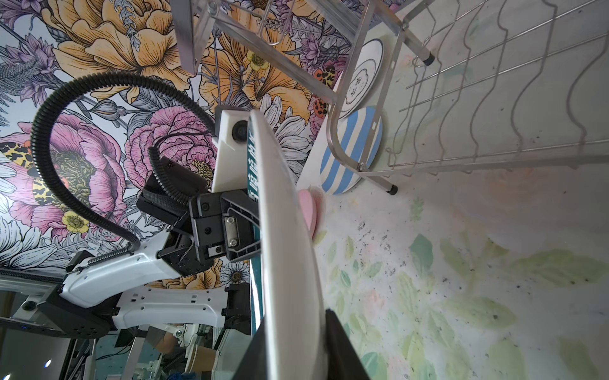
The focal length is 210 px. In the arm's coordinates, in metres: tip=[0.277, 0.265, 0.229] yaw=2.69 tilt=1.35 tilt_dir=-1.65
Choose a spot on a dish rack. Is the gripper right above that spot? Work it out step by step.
Dish rack: pixel (500, 104)
Spot straight below the gripper: (517, 353)
Offset right in the image: about 0.102 m (measured parallel to the ground, though from here the point appears left of the landing spot)
Offset up in the image: about 0.224 m
Image right, in the arm's axes = (cos(yaw), sin(yaw)) = (cos(2.69), sin(2.69)) = (-0.900, 0.436)
Image up, in the arm's axes = (-sin(yaw), cos(yaw)) = (-0.436, -0.900)
Move = offset right * image right + offset up * image up = 0.102 * (-0.900, 0.436) + 0.224 * (-0.436, -0.900) = (-0.189, -0.157) m
New position = tip + move = (0.277, 0.265) + (-0.189, -0.157) = (0.088, 0.108) m
Length of the move = sqrt((-0.189)^2 + (-0.157)^2) = 0.246 m
Lined up (within 0.02 m)? 0.246 >= 0.02, so no
